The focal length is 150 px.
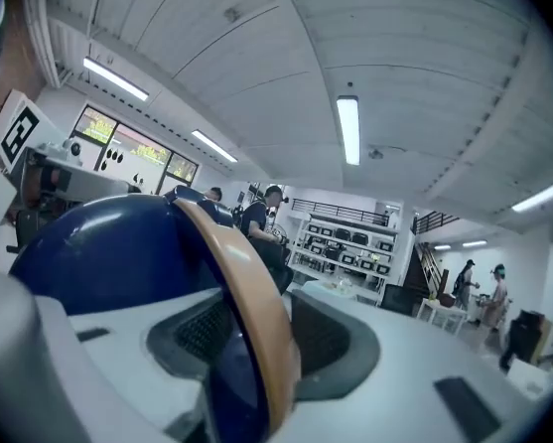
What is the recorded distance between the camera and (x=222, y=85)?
1.465 metres

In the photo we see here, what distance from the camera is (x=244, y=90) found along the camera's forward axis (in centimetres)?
151.6

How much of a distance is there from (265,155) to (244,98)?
1495mm

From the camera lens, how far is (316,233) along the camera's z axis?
117.26 inches

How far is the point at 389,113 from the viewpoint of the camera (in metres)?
1.261

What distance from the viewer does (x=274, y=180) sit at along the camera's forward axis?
4.077 meters

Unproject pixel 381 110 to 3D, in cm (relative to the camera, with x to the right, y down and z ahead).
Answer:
(121.0, -123.0, 127.6)

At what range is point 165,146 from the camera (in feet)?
10.042

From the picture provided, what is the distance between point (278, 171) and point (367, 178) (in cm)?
210.9

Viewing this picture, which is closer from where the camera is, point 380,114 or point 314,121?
point 380,114

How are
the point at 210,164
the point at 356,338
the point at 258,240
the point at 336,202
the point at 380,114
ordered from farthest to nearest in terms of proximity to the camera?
the point at 336,202
the point at 210,164
the point at 380,114
the point at 258,240
the point at 356,338

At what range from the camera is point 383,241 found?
2.423 meters

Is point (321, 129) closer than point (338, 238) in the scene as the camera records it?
Yes

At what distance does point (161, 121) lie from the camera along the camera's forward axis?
2.444m

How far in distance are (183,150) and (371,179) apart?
4591 millimetres

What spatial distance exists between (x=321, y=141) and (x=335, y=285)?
224.0 centimetres

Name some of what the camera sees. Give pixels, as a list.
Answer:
- blue lid (105,248)
- tan handle (245,288)

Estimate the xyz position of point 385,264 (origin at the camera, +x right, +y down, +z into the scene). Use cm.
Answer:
(191.8, 76.0, 229.5)
